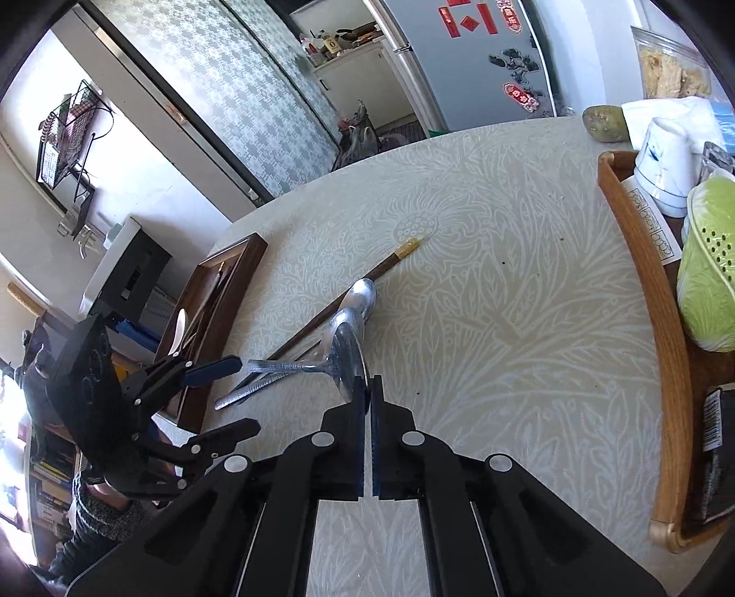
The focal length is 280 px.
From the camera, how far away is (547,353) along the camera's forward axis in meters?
0.142

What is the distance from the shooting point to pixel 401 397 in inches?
6.95

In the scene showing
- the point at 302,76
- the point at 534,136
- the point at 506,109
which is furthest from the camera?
the point at 302,76

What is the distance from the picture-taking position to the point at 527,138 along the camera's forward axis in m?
0.250

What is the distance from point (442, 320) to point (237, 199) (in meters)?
0.883

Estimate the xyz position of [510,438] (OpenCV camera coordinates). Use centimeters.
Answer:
(7.9, 7.1, 13.0)

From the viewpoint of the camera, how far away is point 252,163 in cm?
95.8

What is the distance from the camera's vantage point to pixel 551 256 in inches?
6.70

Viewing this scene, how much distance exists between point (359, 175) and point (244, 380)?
311 millimetres

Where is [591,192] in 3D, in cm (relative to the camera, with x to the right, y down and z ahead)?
(20.0, -10.4, 17.4)

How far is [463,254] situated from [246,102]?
1306mm

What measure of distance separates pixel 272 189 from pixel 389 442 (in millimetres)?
1182

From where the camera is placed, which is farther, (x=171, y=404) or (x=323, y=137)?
(x=323, y=137)

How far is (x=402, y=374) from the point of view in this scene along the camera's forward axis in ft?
0.608

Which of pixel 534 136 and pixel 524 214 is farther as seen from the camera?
pixel 534 136

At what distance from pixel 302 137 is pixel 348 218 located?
1335 millimetres

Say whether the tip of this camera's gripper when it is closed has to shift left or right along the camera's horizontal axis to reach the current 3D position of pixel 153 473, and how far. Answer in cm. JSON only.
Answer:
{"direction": "left", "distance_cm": 14.2}

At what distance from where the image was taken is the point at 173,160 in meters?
0.593

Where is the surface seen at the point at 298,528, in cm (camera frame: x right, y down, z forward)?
(-1.5, 4.7, 4.6)

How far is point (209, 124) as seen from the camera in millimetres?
753

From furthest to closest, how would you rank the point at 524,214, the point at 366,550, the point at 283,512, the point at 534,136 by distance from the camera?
1. the point at 534,136
2. the point at 524,214
3. the point at 366,550
4. the point at 283,512

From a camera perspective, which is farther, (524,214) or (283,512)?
(524,214)

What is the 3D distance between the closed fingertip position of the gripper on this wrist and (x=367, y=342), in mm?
85

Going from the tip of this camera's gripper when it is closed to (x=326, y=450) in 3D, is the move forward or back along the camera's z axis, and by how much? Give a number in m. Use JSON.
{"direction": "back", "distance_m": 0.055}

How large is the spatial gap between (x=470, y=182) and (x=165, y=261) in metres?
1.143

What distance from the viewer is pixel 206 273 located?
1.460 ft

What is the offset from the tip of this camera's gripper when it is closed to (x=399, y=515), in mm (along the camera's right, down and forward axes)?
(18, 85, 5)
